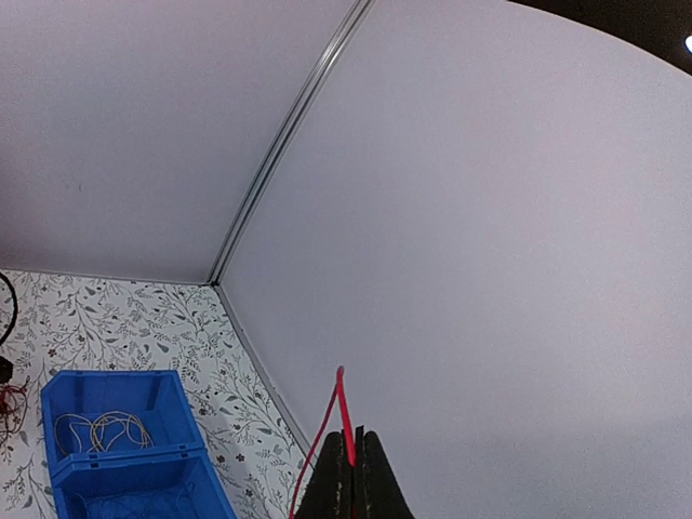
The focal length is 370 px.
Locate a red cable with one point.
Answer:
[343,406]

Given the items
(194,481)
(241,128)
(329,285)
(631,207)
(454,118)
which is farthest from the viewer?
(241,128)

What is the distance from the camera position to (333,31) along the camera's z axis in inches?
30.46

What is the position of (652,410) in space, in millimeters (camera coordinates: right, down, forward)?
(391, 196, 330)

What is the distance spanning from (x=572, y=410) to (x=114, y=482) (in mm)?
645

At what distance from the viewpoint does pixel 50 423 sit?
0.384 metres

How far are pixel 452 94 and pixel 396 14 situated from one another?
28.3 cm

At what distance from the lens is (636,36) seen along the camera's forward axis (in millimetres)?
2315

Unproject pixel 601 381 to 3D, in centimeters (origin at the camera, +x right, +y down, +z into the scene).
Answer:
(33.4, 16.3, 38.6)

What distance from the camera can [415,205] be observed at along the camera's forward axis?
618mm

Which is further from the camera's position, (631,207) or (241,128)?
(241,128)

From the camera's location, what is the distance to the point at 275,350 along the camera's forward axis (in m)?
0.828

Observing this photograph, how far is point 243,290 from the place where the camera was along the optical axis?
3.081 ft

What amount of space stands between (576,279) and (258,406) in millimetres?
654

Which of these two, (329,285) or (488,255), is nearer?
(488,255)

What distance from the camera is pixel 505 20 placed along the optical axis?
51.8 centimetres

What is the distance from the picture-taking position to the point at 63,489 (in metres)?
0.328

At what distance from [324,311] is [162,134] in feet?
1.722
